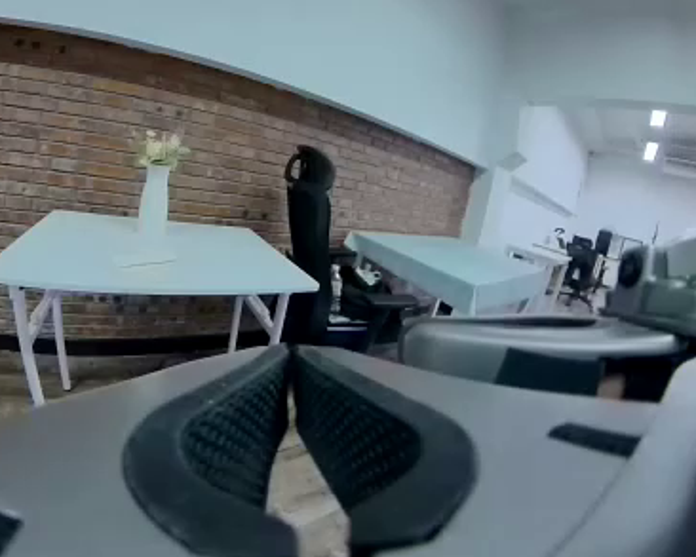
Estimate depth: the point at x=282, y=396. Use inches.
4.3 in
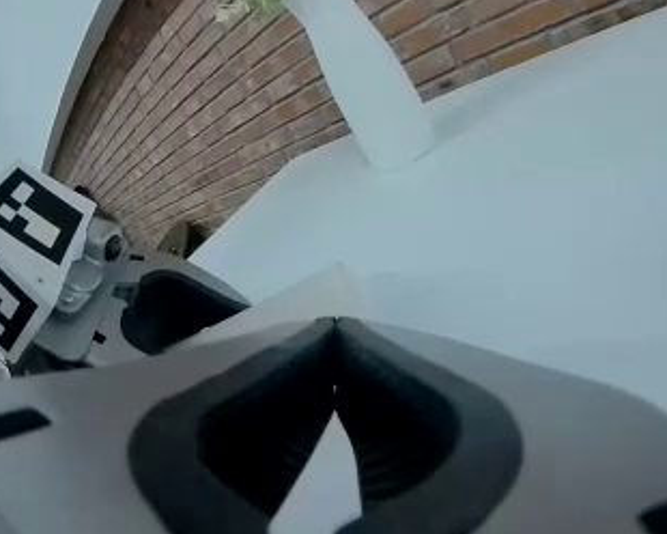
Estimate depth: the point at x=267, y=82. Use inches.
29.8 in
